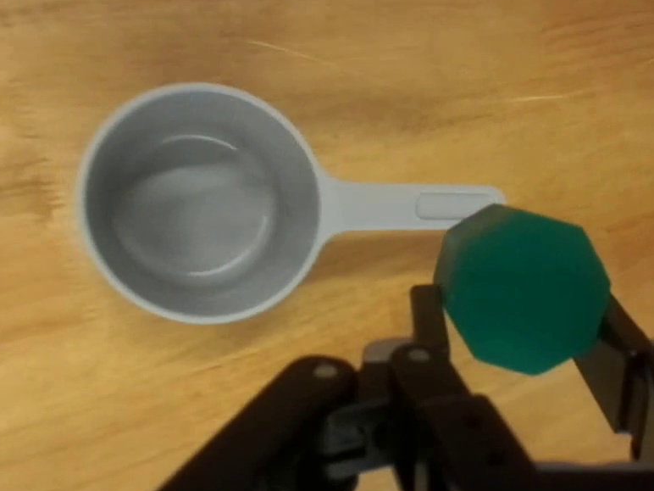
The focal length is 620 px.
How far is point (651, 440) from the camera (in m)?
0.113
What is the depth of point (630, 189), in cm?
37.2
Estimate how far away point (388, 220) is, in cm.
25.3
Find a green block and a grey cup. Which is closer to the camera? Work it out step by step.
Green block: at (523, 281), depth ≈ 14.6 cm
Grey cup: at (213, 207), depth ≈ 27.8 cm
Comparison: 14.6 < 27.8
Closer to the camera: green block
